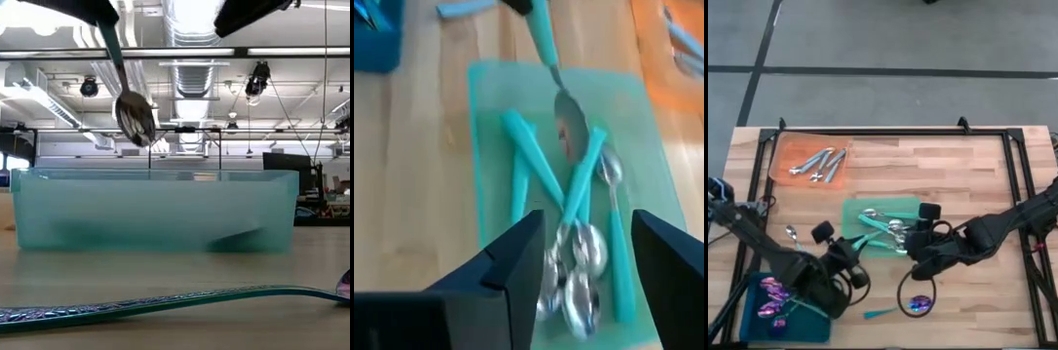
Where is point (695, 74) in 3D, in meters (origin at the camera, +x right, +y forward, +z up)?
(0.253, 0.453, 0.153)

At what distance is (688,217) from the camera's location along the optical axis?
0.359 metres

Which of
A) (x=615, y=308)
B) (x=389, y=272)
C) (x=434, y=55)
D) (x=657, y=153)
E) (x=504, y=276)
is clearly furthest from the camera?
(x=657, y=153)

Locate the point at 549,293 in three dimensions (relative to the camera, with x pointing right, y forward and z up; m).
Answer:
(0.018, 0.271, -0.101)

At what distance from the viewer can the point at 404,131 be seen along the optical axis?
313 millimetres

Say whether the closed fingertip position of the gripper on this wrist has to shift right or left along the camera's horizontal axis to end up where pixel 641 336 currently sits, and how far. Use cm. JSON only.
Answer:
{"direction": "right", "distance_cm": 8.4}

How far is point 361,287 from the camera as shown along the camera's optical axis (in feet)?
0.845

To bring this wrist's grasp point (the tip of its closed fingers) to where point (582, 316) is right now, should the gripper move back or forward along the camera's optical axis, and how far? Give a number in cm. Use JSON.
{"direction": "forward", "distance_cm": 16.2}

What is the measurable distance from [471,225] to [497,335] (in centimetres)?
24.3

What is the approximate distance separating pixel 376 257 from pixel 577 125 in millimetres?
238

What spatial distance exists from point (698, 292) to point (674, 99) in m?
0.399

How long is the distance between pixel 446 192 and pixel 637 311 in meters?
0.217

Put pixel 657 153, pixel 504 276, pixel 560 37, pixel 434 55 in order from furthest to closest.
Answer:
pixel 560 37 > pixel 657 153 > pixel 434 55 > pixel 504 276

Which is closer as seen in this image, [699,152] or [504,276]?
[504,276]

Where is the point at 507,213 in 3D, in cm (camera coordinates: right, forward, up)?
(-2.0, 30.6, -3.7)

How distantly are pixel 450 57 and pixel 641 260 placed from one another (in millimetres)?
330

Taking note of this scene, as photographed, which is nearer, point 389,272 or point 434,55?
point 389,272

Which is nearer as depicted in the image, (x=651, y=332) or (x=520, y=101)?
(x=651, y=332)

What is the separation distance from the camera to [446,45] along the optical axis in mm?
364

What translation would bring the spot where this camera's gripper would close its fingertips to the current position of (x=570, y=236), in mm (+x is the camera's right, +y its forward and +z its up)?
(17, 196, -41)

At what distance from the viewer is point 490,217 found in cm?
30.1

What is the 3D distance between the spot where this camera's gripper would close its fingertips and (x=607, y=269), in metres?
0.222

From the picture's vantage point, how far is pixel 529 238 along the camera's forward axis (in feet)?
0.271

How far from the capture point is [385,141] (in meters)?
0.306

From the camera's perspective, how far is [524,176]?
314 millimetres

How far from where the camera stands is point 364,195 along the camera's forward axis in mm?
284

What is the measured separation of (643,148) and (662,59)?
117 millimetres
